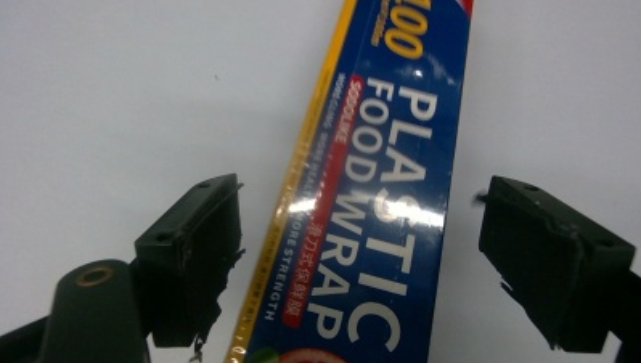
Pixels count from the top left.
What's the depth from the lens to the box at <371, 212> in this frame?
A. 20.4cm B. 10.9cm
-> B
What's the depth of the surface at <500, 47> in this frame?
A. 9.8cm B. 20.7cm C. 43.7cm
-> B
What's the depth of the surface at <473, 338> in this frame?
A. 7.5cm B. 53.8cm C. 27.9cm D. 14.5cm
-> D
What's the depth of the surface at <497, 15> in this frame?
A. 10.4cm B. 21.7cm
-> B
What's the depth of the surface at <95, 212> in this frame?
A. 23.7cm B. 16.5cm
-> B
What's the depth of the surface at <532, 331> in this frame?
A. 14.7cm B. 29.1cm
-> A
